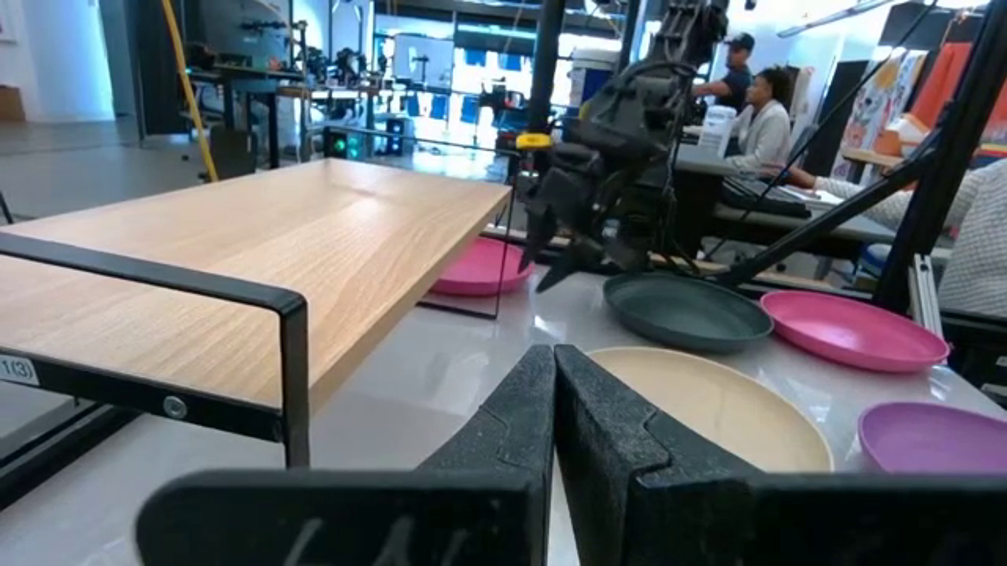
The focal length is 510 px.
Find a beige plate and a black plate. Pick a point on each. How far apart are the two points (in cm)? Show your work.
Beige plate: pixel (743, 417), depth ~ 41.1 cm
Black plate: pixel (680, 312), depth ~ 63.2 cm
Gap across the image ~ 7.9 cm
Depth gap = 63.2 - 41.1 = 22.1 cm
Total distance = sqrt(gap across the image**2 + depth gap**2) = sqrt(7.9**2 + 22.1**2) = 23.5 cm
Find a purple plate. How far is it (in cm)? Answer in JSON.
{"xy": [921, 437], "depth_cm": 43.5}
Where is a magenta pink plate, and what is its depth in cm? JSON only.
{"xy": [847, 330], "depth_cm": 63.9}
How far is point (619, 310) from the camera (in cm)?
56.7
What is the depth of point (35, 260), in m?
0.15
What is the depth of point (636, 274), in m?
0.69
